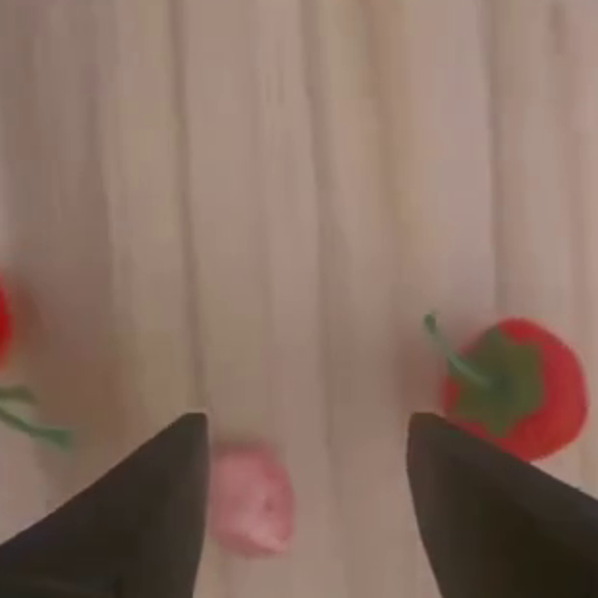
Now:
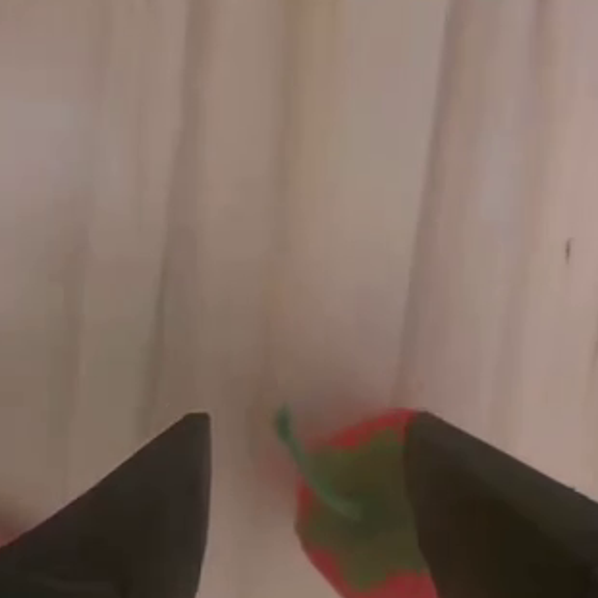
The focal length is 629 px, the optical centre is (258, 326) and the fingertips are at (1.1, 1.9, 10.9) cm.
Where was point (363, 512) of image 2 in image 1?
[496, 388]
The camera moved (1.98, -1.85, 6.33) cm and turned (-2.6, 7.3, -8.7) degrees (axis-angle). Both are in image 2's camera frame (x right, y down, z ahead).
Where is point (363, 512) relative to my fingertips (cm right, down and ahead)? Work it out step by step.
Match in image 1: (496, 388)
Lens distortion: small
Corrected for the turn = (496, 388) rotated by (2.6, -7.3, 8.7) degrees = (398, 385)
Disparity in y = 385 - 512 = -127 px
Pixels from centre = 385 - 326 = 59 px
Depth = (focal length * move down - pixels from centre * move ahead) / disparity = (629 * (-1.85) - 59 * 6.33) / (-127) = (-1163.65 - 373.47) / (-127) = -1537.12 / (-127) = 12.1 cm
Right of the camera = (x - centre x) * depth / focal length = (363 - 258) * 12.1 / 629 = 2.0 cm
Down from the camera = (y - centre y) * depth / focal length = (512 - 326) * 12.1 / 629 = 3.6 cm
From the fingertips = (right, down, depth) - fingertips = (2.0, 3.6, 12.1) - (1.1, 1.9, 10.9) = (0.9, 1.7, 1.2) cm
Between the fingers? no
